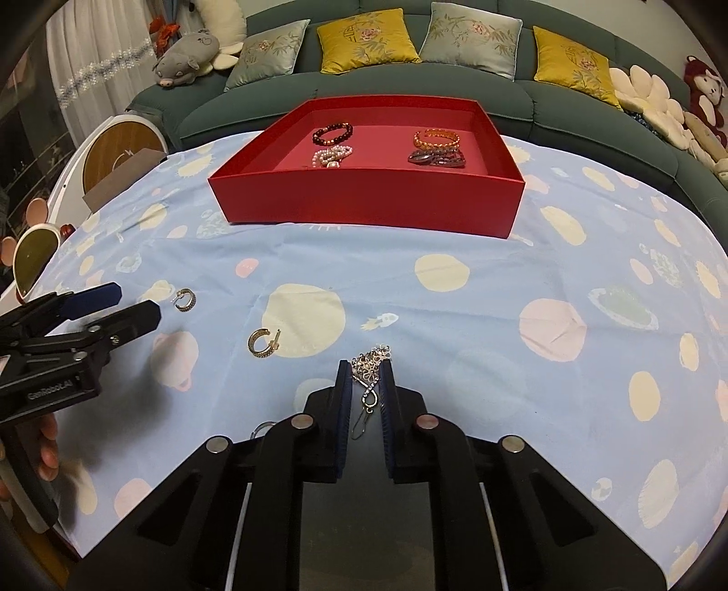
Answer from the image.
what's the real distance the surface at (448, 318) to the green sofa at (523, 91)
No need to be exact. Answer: 942 mm
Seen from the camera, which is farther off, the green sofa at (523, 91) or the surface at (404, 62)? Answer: the surface at (404, 62)
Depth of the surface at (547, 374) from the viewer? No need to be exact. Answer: 121 mm
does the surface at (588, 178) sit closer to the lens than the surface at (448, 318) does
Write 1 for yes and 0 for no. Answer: 0
